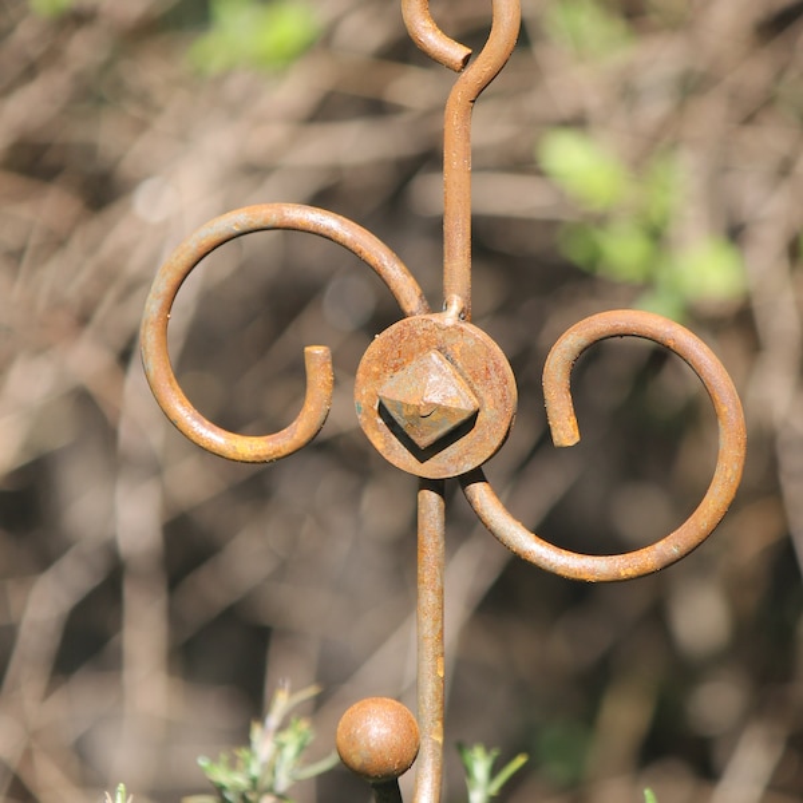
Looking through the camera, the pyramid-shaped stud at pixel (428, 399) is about 37.8 centimetres away.
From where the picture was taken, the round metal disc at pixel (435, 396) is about 37.8 centimetres away.
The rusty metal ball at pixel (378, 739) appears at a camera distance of 37.7 centimetres.
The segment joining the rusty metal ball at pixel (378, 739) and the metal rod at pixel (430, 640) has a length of 3.1 centimetres.
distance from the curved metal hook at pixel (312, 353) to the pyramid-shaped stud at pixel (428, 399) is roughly 3.4 centimetres
